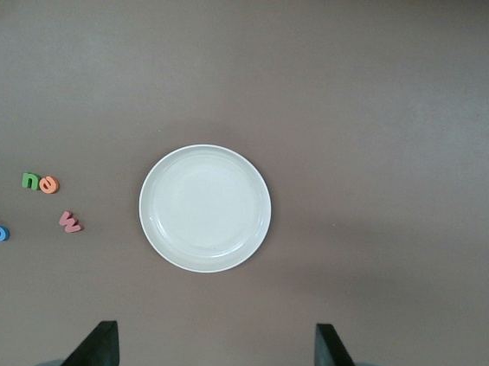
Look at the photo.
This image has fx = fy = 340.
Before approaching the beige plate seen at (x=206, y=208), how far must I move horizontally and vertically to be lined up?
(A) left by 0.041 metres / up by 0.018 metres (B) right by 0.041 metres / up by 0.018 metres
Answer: A
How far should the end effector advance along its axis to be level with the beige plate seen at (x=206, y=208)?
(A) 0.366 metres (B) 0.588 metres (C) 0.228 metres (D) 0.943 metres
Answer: A
